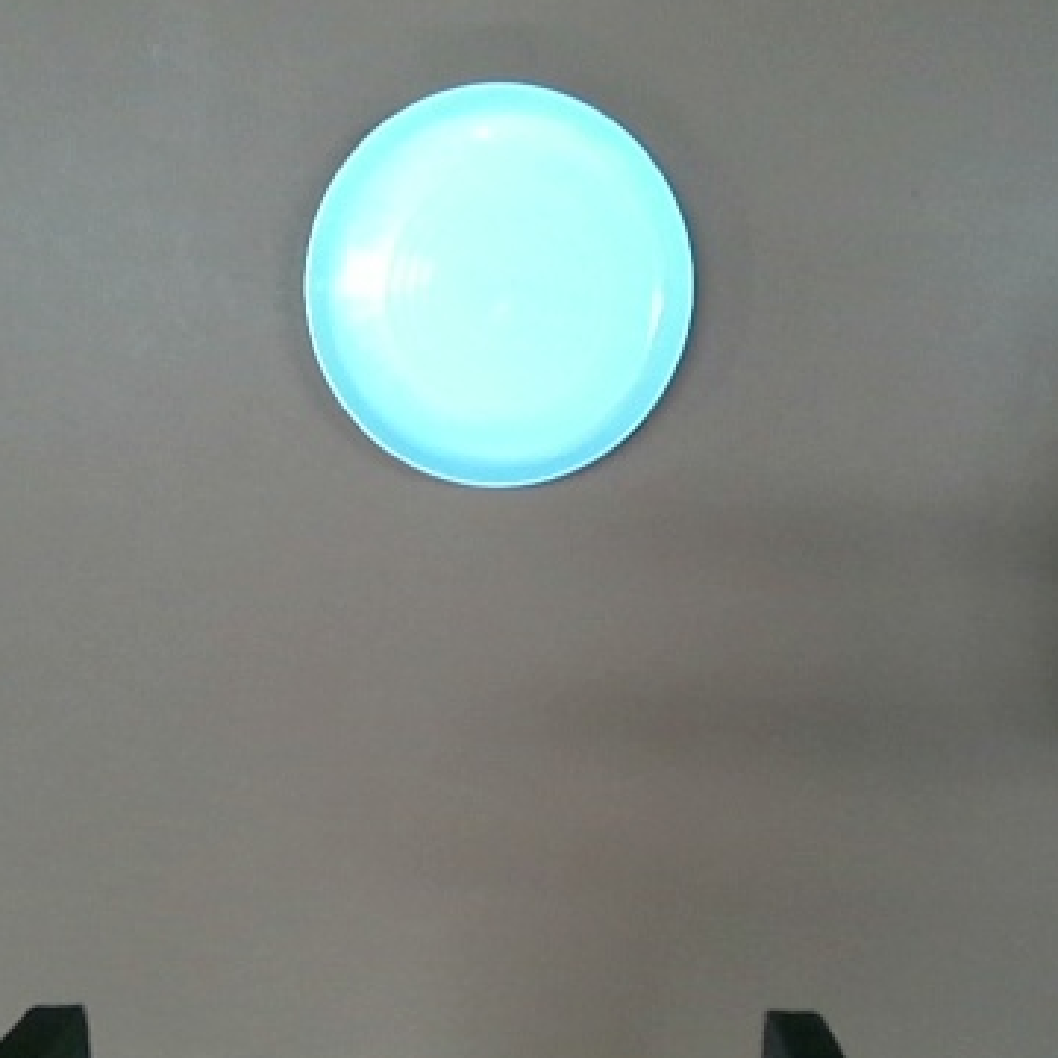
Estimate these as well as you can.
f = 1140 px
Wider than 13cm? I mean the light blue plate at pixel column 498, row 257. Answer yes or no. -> Yes.
